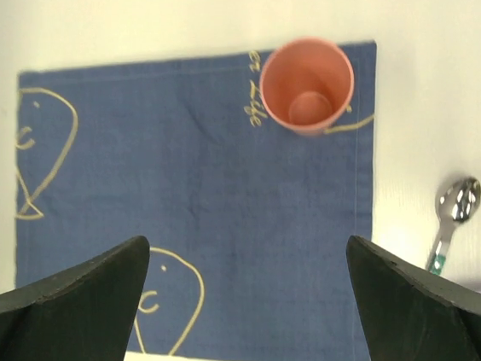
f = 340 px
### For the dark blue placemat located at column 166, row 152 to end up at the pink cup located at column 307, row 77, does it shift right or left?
Right.

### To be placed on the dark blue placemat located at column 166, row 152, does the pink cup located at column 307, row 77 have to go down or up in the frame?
Down.

